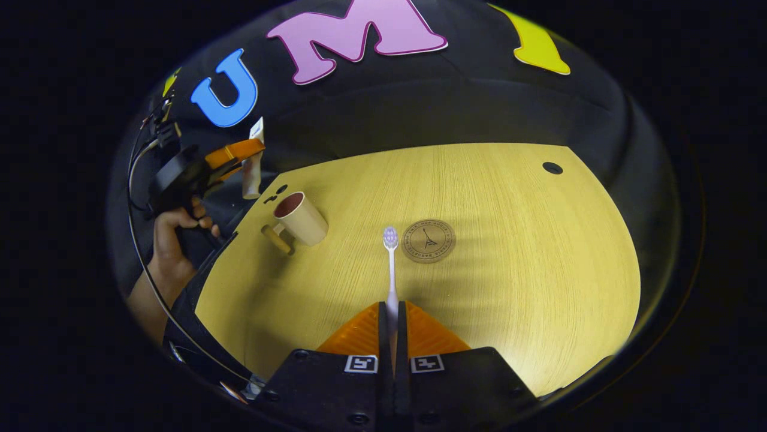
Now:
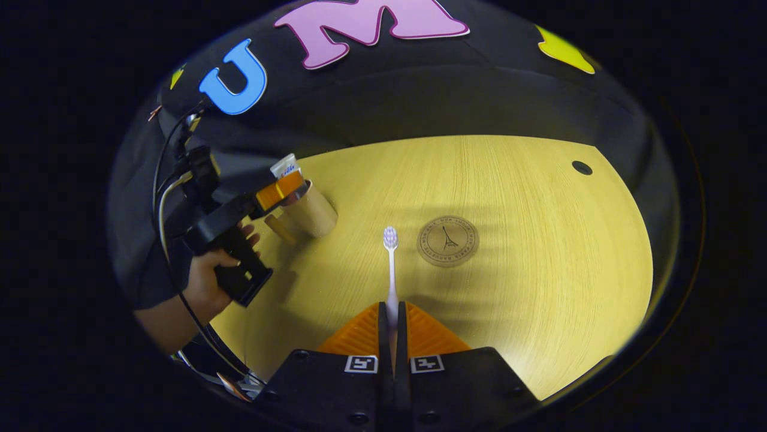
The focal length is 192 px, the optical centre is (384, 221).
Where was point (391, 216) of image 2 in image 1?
[376, 223]
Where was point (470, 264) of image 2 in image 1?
[450, 261]
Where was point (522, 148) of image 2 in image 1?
[496, 154]
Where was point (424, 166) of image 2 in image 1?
[405, 175]
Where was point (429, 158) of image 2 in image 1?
[410, 167]
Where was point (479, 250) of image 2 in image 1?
[456, 248]
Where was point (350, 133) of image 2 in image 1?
[335, 146]
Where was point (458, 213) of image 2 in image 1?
[436, 216]
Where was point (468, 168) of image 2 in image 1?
[445, 175]
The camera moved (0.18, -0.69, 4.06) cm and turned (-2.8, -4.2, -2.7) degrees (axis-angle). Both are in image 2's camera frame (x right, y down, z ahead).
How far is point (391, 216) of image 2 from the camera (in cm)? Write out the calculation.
In image 1: (376, 223)
Lens distortion: small
Without the rotation = (376, 223) rotated by (2.8, 4.2, 2.7) degrees = (390, 214)
Parallax in y = 214 - 216 = -2 px, too small to triangulate
Depth ~ 35.8 cm
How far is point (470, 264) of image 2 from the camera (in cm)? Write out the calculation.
In image 1: (450, 261)
Lens distortion: too large to triangulate
Depth ~ 24.4 cm
